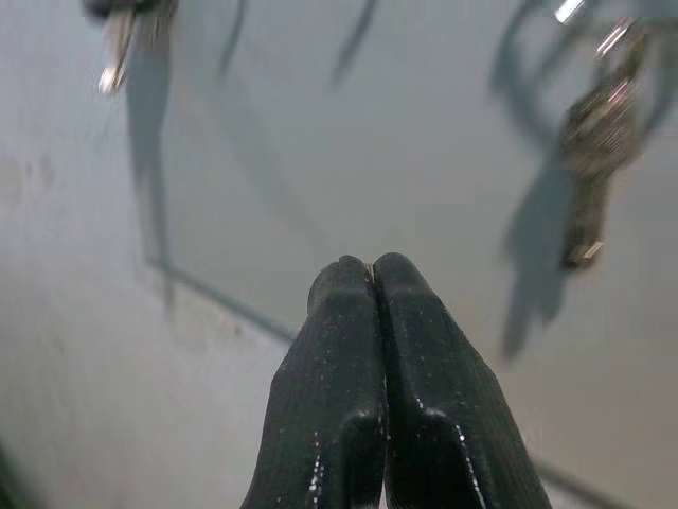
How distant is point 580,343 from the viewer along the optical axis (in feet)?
0.38

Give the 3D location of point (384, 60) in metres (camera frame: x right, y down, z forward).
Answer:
(0.014, -0.057, 0.130)

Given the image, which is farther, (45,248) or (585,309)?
(45,248)

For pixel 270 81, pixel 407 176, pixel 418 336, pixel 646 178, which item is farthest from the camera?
pixel 270 81

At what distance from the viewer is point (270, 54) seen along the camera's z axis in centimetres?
15.8

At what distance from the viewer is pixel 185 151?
207 mm

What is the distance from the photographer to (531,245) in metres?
0.12

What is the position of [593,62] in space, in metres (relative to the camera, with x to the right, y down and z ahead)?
(0.058, -0.043, 0.098)

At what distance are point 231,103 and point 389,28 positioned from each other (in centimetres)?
7.9

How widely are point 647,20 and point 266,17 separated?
11.8cm

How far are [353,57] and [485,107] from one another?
0.152 feet

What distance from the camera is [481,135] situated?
0.386 ft

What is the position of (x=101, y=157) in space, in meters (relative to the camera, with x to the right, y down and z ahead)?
(-0.151, -0.059, 0.272)

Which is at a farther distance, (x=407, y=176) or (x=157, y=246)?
(x=157, y=246)

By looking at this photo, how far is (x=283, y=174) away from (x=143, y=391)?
0.812 feet

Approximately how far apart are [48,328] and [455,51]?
505 millimetres

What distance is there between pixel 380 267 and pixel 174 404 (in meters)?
0.26

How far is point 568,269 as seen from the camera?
11.1 cm

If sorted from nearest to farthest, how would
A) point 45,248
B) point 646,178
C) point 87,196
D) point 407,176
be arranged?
point 646,178 → point 407,176 → point 87,196 → point 45,248

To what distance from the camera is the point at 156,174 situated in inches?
9.08

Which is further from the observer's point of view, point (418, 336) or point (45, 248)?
point (45, 248)

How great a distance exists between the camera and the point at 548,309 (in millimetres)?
118

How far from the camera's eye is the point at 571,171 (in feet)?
0.34
